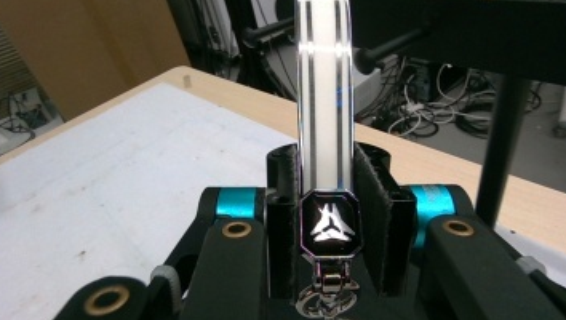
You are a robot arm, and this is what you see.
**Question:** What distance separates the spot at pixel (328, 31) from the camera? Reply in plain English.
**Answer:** Maybe 100 mm.

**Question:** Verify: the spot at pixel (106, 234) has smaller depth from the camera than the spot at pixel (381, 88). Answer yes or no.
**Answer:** yes

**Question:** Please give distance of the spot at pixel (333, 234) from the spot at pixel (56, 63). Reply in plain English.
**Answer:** I'd say 2012 mm.

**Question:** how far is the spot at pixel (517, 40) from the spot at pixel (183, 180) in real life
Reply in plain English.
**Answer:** roughly 351 mm

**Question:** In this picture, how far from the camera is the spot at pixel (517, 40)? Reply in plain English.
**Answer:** Looks like 117 mm.

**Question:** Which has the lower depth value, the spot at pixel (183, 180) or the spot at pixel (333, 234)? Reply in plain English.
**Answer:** Looks like the spot at pixel (333, 234).

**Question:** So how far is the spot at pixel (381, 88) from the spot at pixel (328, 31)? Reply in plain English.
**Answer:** Estimated: 1660 mm.

